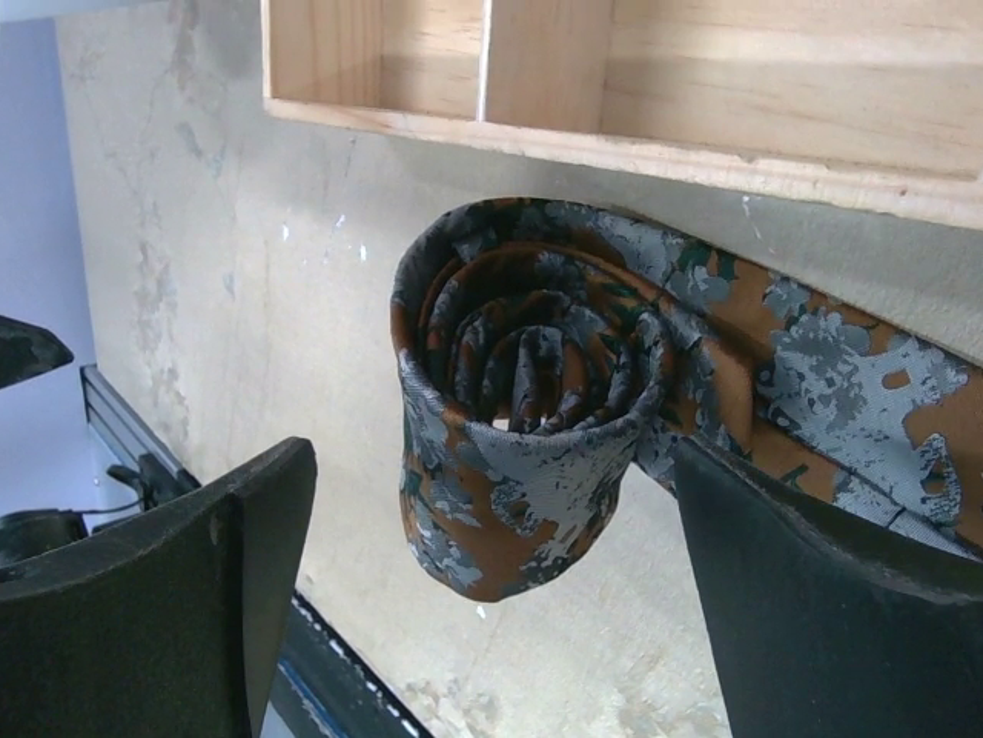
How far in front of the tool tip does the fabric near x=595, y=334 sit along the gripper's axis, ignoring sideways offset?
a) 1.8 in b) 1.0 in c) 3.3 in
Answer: a
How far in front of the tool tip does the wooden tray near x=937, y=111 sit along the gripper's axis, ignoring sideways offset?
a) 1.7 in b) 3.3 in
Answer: a
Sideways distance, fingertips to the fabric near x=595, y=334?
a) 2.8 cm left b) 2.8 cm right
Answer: b
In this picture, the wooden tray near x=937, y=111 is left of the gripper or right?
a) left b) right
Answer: b
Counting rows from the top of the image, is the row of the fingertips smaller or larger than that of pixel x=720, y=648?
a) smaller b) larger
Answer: a
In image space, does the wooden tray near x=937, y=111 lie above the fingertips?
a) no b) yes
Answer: b
